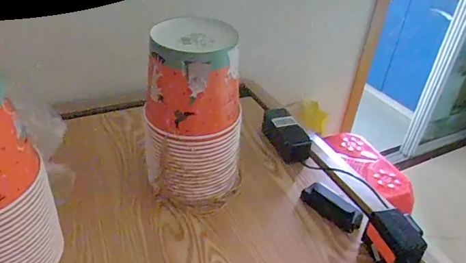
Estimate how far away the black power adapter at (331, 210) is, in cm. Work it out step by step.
Edges: (304, 188), (360, 227)
Actual span ≈ 11.9 cm
Apparent span = √((360 - 304)² + (227 - 188)²) = 68 px
Focal length ≈ 380 px
Depth = focal length × actual span / apparent span = 380 × 11.9 / 68 = 66.5 cm
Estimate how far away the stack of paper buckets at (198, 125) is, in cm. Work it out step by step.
Edges: (196, 16), (196, 210)
Actual span ≈ 31.4 cm
Apparent span = 210 - 16 = 194 px
Depth = focal length × actual span / apparent span = 380 × 31.4 / 194 = 61.5 cm
